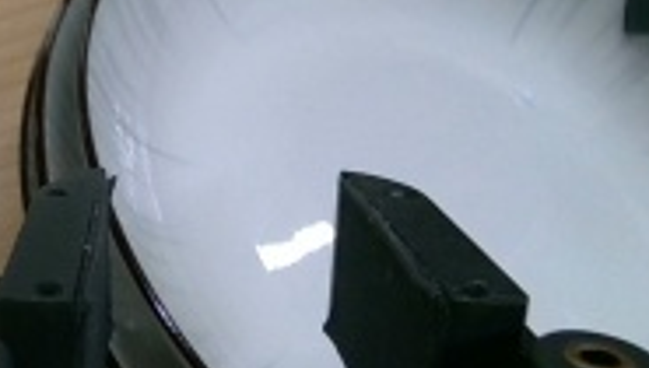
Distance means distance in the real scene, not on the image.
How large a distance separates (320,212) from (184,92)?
40mm

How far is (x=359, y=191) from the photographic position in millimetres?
93

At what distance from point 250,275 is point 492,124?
87 mm

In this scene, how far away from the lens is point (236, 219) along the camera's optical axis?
15.5 cm

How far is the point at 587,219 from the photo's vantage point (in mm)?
203

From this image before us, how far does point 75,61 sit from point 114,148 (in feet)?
0.056

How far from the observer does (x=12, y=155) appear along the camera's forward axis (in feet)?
0.538

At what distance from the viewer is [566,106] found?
8.46 inches

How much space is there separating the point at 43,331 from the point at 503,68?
0.549 feet

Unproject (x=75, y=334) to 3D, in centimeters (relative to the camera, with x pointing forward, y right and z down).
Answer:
(6.7, -2.3, 1.4)

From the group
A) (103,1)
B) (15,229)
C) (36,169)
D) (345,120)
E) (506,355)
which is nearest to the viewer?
(506,355)

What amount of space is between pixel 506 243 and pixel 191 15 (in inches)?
3.49

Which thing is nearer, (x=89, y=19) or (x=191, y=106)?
(x=89, y=19)

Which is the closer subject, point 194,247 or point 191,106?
point 194,247

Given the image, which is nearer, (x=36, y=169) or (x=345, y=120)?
(x=36, y=169)

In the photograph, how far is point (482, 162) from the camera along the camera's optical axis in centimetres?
19.7

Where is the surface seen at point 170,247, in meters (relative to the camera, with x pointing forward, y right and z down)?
(0.133, -0.027, 0.011)

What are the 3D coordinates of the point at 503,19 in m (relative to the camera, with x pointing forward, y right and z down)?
(0.211, 0.044, -0.042)

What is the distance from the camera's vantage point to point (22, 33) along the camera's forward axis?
0.185 meters

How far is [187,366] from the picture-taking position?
0.094 m

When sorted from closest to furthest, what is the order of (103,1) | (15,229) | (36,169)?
(36,169) → (103,1) → (15,229)

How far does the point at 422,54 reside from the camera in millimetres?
202
